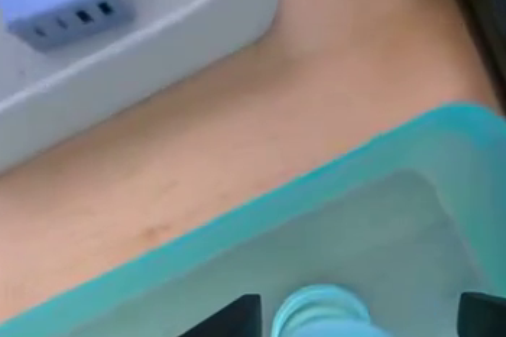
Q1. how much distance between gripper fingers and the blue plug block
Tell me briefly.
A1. Roughly 16.8 centimetres.

